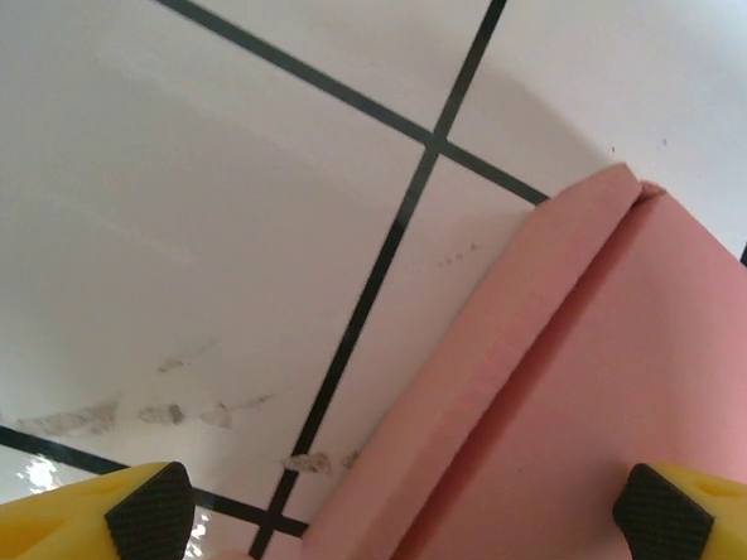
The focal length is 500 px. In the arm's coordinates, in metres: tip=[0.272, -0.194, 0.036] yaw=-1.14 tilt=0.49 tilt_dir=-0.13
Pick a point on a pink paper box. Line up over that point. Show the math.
Pink paper box: at (618, 343)
Where the gripper would land: (383, 450)
Error right in the image ≈ 0.038 m
Error up in the image ≈ 0.027 m
Image right, in the arm's axes = (cos(yaw), sin(yaw)) = (cos(-1.14), sin(-1.14)) = (0.418, -0.909)
Image up, in the arm's axes = (-sin(yaw), cos(yaw)) = (0.909, 0.418)
Move = error right × image right + error up × image up = 0.038 × (0.418, -0.909) + 0.027 × (0.909, 0.418) = (0.040, -0.023) m
New position = tip + move = (0.272, -0.194) + (0.040, -0.023) = (0.312, -0.217) m
Length of the move = √(0.040² + (-0.023)²) = 0.046 m
Already lined up (within 0.02 m)? 0.046 ≥ 0.02, so no
